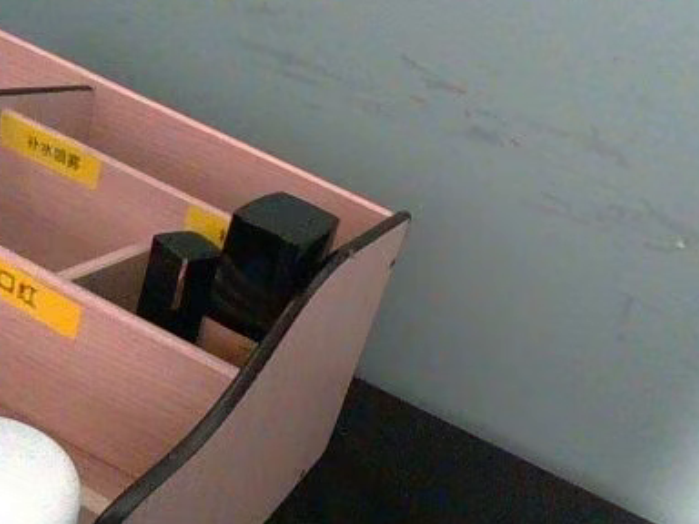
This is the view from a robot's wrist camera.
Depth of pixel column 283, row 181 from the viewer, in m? 0.333 m.
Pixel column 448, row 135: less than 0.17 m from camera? No.
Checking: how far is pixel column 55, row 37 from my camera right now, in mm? 482 mm.
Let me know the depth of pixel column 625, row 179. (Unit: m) 0.366 m.
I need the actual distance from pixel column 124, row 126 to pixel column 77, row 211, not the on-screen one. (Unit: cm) 6.0 cm.
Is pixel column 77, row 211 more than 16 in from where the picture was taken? No.
